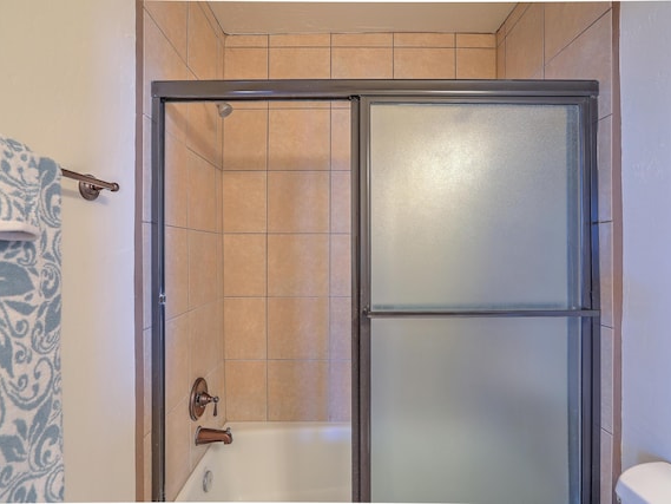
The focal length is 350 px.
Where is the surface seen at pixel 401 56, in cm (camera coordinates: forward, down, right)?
(168, -93, 31)

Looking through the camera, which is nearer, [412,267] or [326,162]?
[412,267]

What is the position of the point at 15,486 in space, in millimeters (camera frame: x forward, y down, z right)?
(443, 293, -399)

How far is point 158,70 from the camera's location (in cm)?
104

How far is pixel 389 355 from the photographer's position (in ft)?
3.19

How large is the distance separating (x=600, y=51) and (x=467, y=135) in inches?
16.5

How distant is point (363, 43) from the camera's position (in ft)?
5.48

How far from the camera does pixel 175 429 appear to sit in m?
1.15

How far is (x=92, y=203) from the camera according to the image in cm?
78

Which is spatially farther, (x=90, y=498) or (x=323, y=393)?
(x=323, y=393)

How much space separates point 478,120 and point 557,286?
507mm

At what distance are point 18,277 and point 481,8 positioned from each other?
178 cm

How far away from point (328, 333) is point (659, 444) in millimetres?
1223

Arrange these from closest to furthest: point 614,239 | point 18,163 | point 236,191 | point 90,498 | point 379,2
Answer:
point 18,163 < point 90,498 < point 614,239 < point 379,2 < point 236,191

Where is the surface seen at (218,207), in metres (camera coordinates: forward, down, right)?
(1.65, -0.21, -0.54)

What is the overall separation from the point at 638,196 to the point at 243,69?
1.61m

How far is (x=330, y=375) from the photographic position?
5.74 feet

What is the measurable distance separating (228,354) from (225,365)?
0.05m

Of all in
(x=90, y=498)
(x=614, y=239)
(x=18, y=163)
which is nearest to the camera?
(x=18, y=163)

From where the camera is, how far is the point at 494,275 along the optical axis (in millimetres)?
969

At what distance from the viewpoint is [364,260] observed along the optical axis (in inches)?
37.4

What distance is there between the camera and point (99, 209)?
0.81 meters

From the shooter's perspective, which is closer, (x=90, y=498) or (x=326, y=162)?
(x=90, y=498)
